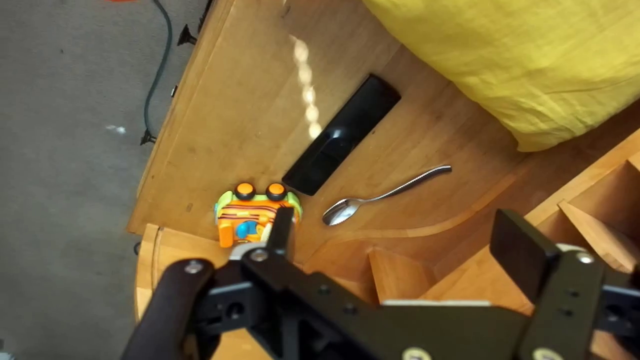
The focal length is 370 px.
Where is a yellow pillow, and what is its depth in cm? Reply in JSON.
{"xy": [529, 60], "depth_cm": 33.5}
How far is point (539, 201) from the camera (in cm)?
53.9
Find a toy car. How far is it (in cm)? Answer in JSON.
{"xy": [254, 214], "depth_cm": 50.0}
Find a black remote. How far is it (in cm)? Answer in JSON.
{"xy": [344, 135], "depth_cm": 46.6}
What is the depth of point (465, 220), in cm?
61.1
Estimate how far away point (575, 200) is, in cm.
37.5
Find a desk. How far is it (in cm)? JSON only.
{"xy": [225, 130], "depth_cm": 45.9}
